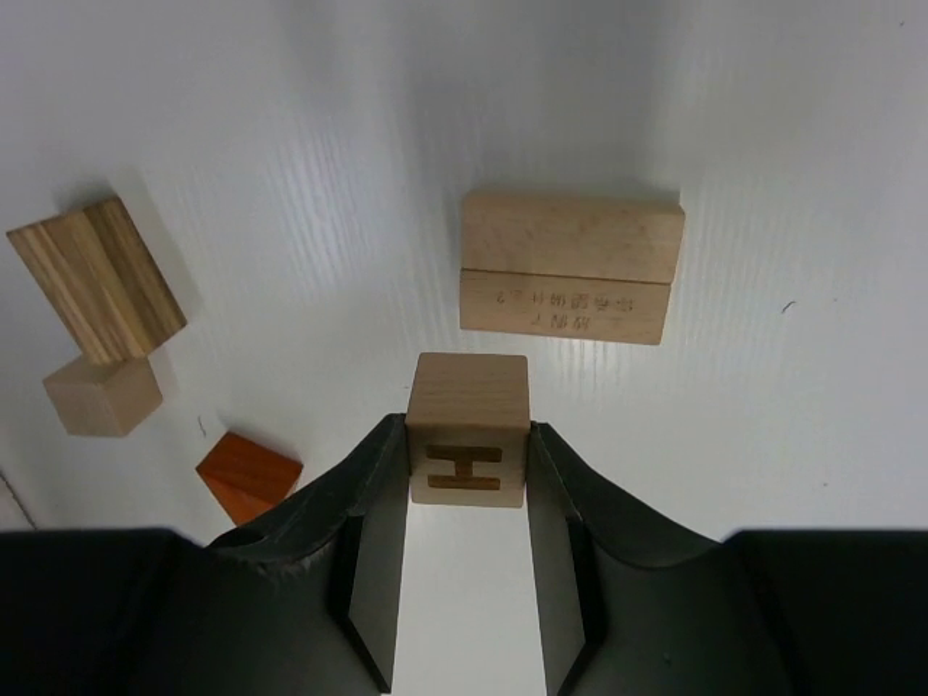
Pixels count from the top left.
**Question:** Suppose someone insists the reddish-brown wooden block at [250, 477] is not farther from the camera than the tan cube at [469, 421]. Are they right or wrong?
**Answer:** Wrong

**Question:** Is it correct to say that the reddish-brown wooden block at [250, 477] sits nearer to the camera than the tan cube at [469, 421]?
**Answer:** No

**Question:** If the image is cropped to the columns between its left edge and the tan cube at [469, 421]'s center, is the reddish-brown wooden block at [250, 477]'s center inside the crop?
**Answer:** Yes

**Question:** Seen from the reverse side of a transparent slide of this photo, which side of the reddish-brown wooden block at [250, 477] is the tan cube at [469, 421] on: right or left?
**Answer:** Left

